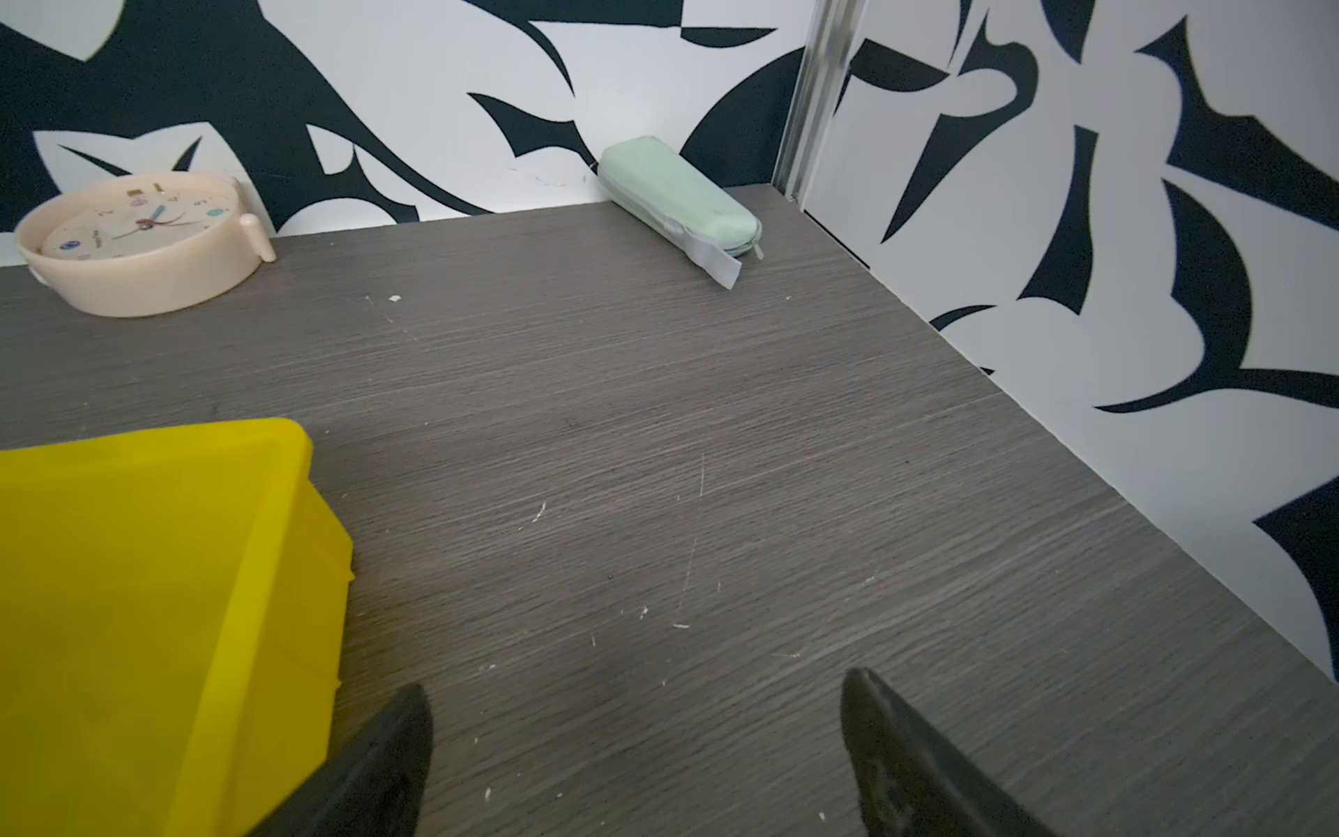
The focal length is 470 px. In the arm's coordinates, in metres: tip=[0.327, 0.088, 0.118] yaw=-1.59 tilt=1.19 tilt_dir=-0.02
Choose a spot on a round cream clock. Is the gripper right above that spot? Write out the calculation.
Round cream clock: at (138, 239)
Going straight down, the gripper lands at: (640, 768)
Gap right in the picture ~ -0.331 m
Gap up in the picture ~ 0.265 m
Picture right, in the arm's axes = (cos(yaw), sin(yaw)) = (cos(-1.59), sin(-1.59)) = (-0.019, -1.000)
Picture up, in the arm's axes = (-sin(yaw), cos(yaw)) = (1.000, -0.019)
Move = gap right * picture right + gap up * picture up = -0.331 * (-0.019, -1.000) + 0.265 * (1.000, -0.019) = (0.271, 0.326) m
Goal = tip + move = (0.327, 0.088) + (0.271, 0.326) = (0.598, 0.414) m
Distance to move = sqrt(0.271**2 + 0.326**2) = 0.424 m
Lined up (within 0.02 m)? 0.424 >= 0.02, so no
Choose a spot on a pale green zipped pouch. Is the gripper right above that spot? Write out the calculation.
Pale green zipped pouch: at (681, 196)
Going straight down, the gripper lands at: (640, 768)
Gap right in the picture ~ 0.033 m
Gap up in the picture ~ 0.373 m
Picture right, in the arm's axes = (cos(yaw), sin(yaw)) = (cos(-1.59), sin(-1.59)) = (-0.019, -1.000)
Picture up, in the arm's axes = (-sin(yaw), cos(yaw)) = (1.000, -0.019)
Move = gap right * picture right + gap up * picture up = 0.033 * (-0.019, -1.000) + 0.373 * (1.000, -0.019) = (0.372, -0.040) m
Goal = tip + move = (0.327, 0.088) + (0.372, -0.040) = (0.699, 0.048) m
Distance to move = sqrt(0.372**2 + (-0.040)**2) = 0.374 m
Lined up (within 0.02 m)? 0.374 >= 0.02, so no
